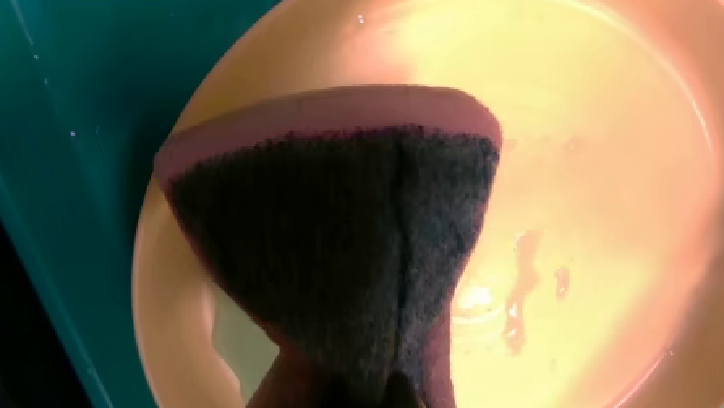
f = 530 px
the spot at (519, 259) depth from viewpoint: 0.159 m
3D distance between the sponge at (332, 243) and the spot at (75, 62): 0.088 m
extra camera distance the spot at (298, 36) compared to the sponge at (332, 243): 0.038 m
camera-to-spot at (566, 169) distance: 0.151 m
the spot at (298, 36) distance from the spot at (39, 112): 0.066 m
